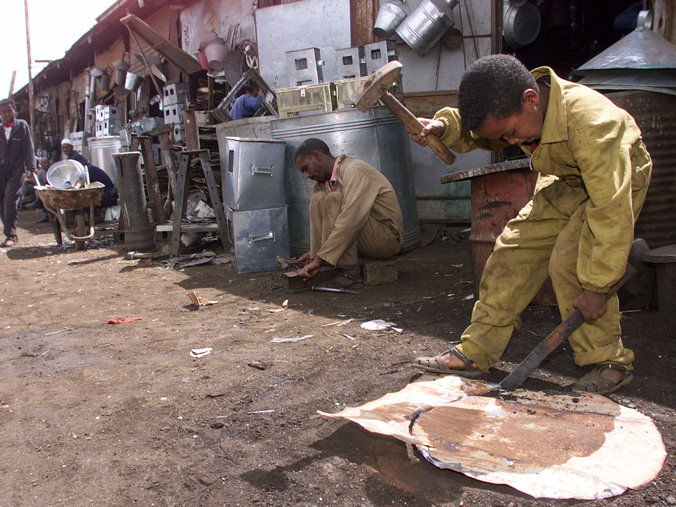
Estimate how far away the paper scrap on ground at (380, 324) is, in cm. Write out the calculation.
Opposite edges: (360, 325), (394, 323)
Real size ≈ 22.7 cm
Apparent size = √((394 - 360)² + (325 - 323)²) = 34 px
Focal length ≈ 550 px
Distance from the camera = focal length × real size / apparent size = 550 × 22.7 / 34 = 367.2 cm
